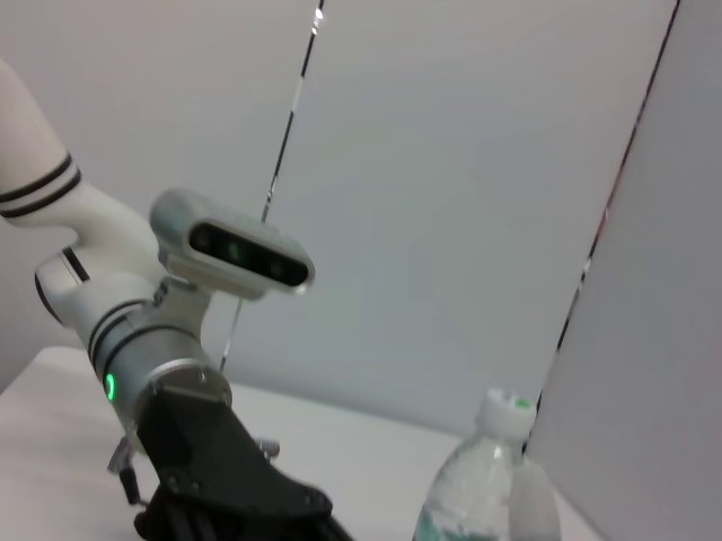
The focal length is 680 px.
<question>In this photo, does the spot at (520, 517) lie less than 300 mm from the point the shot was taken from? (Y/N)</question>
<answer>N.</answer>
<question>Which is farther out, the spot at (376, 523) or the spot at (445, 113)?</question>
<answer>The spot at (445, 113).</answer>
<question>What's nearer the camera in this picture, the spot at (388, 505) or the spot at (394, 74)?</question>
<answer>The spot at (388, 505).</answer>
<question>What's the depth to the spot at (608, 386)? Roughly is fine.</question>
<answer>765 mm.</answer>
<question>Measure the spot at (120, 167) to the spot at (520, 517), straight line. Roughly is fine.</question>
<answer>577 mm.</answer>
